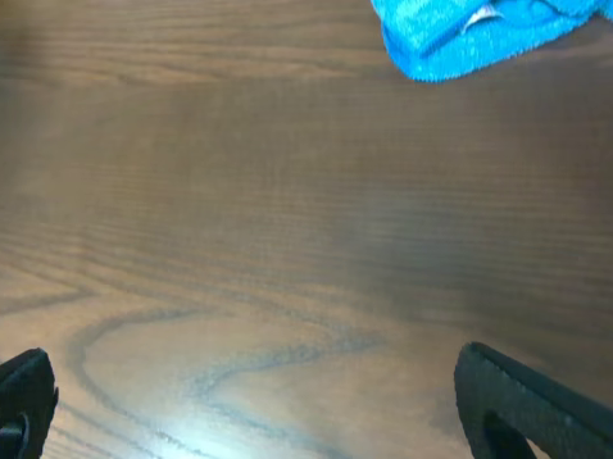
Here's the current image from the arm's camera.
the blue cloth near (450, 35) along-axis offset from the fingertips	21.4 cm
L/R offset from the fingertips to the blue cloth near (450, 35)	12.7 cm right
